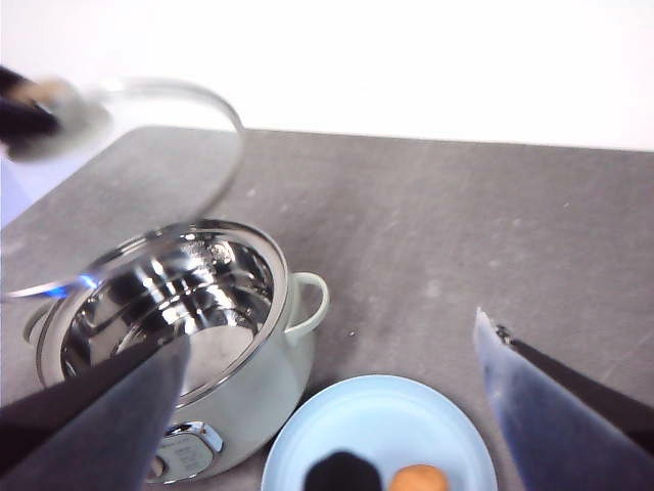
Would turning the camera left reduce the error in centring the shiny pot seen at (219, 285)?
Yes
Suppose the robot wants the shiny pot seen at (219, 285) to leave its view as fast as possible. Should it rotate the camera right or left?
Right
